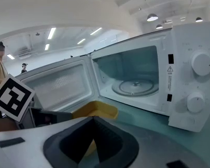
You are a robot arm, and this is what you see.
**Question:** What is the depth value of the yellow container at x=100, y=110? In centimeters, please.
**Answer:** approximately 27.7 cm

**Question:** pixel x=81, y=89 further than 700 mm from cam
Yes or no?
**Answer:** no

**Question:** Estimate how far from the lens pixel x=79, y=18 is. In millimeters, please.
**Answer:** approximately 1880 mm

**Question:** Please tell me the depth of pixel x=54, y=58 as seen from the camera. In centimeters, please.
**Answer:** approximately 453.6 cm

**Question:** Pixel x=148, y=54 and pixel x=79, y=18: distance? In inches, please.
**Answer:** approximately 102.3 in

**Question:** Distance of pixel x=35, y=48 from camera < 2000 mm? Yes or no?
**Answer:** no

